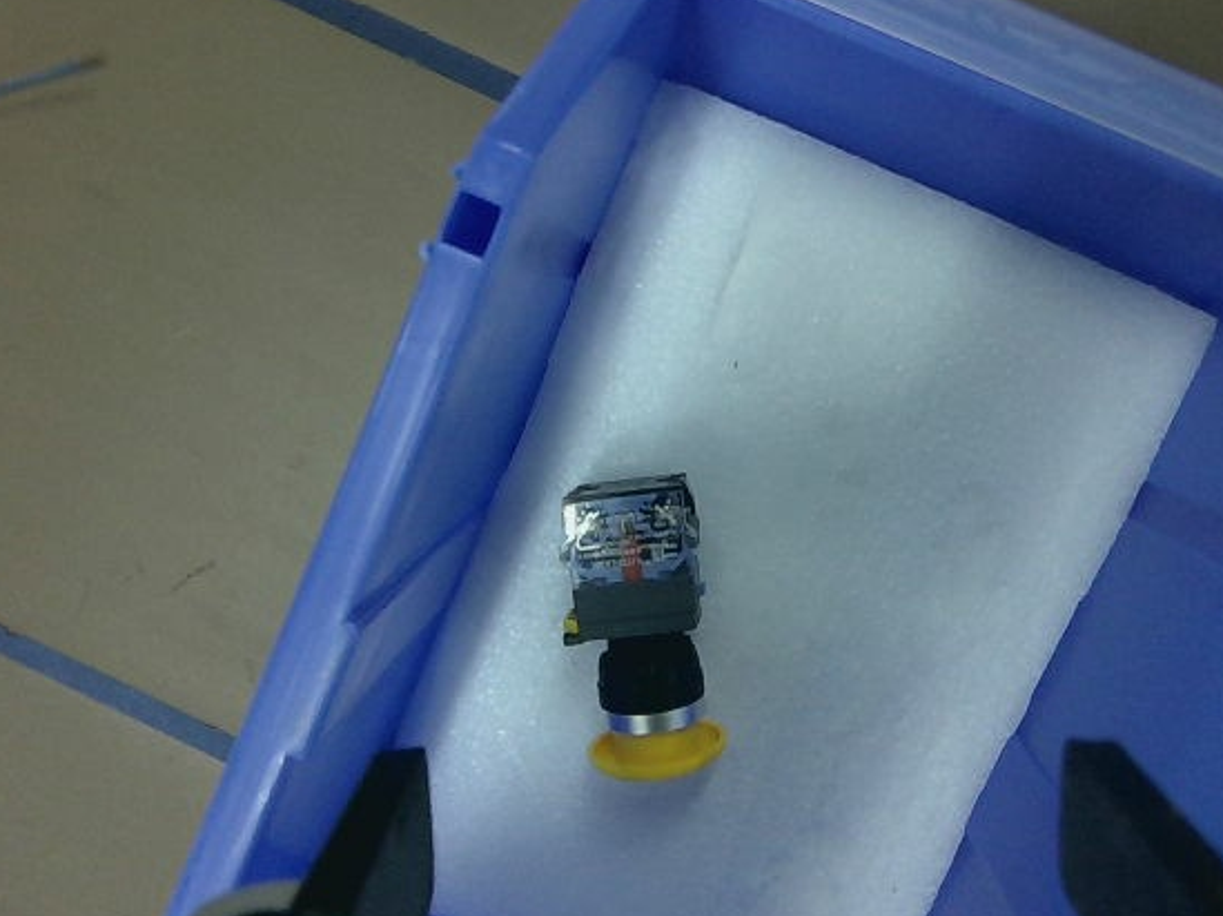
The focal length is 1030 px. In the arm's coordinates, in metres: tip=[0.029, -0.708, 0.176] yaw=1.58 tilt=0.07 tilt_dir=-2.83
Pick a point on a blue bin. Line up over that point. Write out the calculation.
Blue bin: at (1212, 649)
Where the gripper would land: (714, 571)
Gap right in the picture ≈ 0.112 m
Gap up in the picture ≈ -0.006 m
Picture right, in the arm's axes = (cos(yaw), sin(yaw)) = (cos(1.58), sin(1.58)) = (-0.009, 1.000)
Picture up, in the arm's axes = (-sin(yaw), cos(yaw)) = (-1.000, -0.009)
Move = gap right · picture right + gap up · picture up = 0.112 · (-0.009, 1.000) + (-0.006) · (-1.000, -0.009) = (0.005, 0.112) m
Target = tip + move = (0.029, -0.708) + (0.005, 0.112) = (0.034, -0.596) m
Length of the move = √(0.005² + 0.112²) = 0.112 m
Lined up to begin with (within 0.02 m)? 0.112 ≥ 0.02, so no
